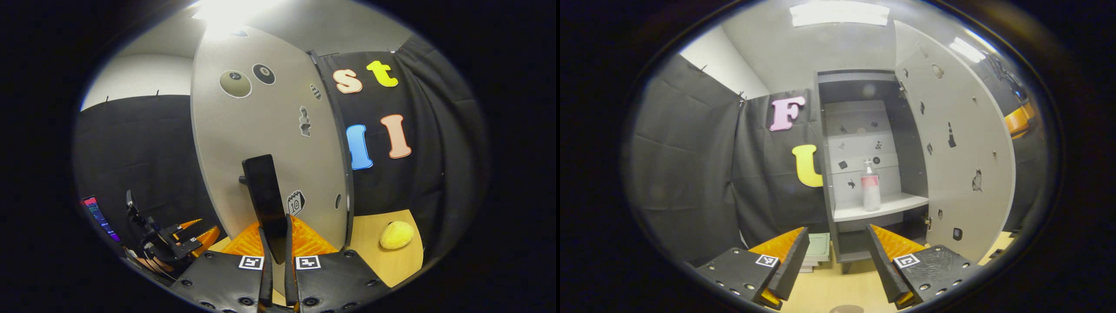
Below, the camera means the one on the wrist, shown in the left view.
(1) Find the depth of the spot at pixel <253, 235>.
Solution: ~3.6 in.
